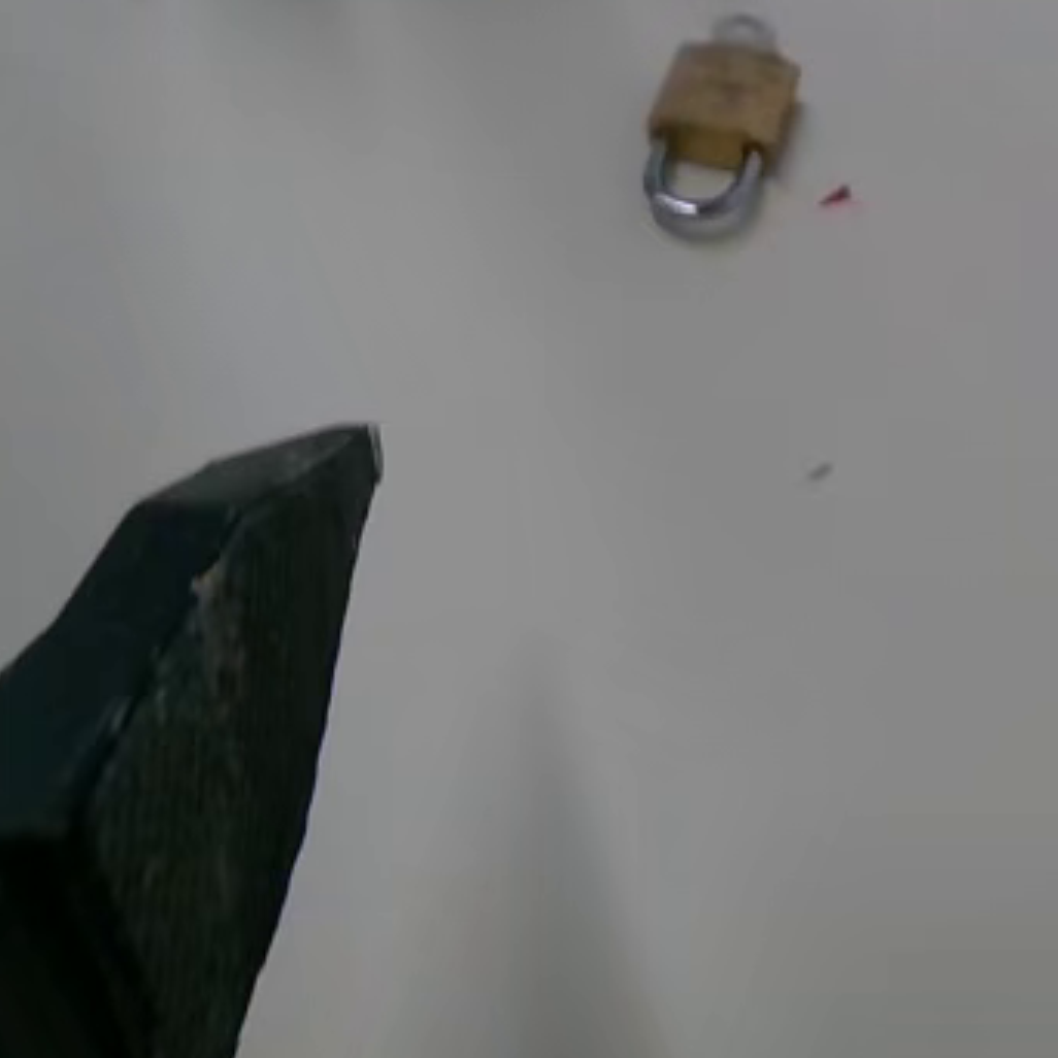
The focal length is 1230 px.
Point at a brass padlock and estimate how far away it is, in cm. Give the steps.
Position in the image: (728, 100)
Opposite edges: (658, 102), (779, 151)
Span in pixels = √((779 - 658)² + (151 - 102)²) = 131 px
Real span ≈ 2.3 cm
Distance = focal length · real span / span in pixels = 1230 · 2.3 / 131 = 21.6 cm
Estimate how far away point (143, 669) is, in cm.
6.3
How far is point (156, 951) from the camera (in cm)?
6.3
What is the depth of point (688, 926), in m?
0.137
